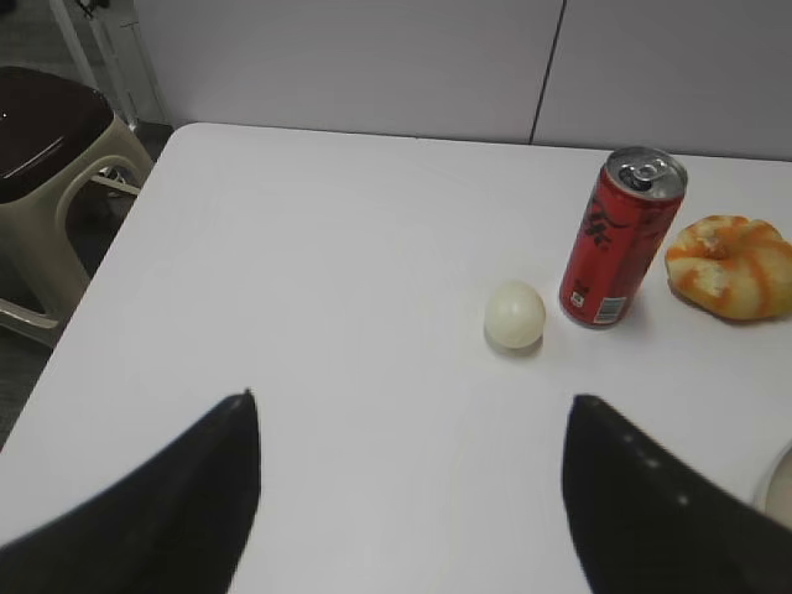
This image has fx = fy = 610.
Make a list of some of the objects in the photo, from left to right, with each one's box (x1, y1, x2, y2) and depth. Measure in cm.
beige plastic stool: [0, 68, 153, 345], 95.5 cm
white egg: [485, 281, 546, 349], 45.1 cm
red soda can: [559, 147, 687, 327], 39.2 cm
bread roll: [665, 215, 792, 321], 49.5 cm
beige bowl: [755, 443, 792, 530], 39.5 cm

